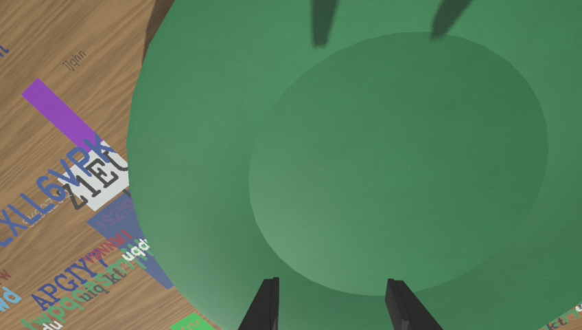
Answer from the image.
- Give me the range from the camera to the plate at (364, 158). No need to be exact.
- That's 18 cm.
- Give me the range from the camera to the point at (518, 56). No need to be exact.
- That's 15 cm.
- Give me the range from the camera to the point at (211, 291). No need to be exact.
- That's 20 cm.
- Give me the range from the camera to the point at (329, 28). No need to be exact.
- That's 15 cm.
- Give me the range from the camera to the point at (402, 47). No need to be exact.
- That's 15 cm.
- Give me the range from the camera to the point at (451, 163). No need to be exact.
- That's 18 cm.
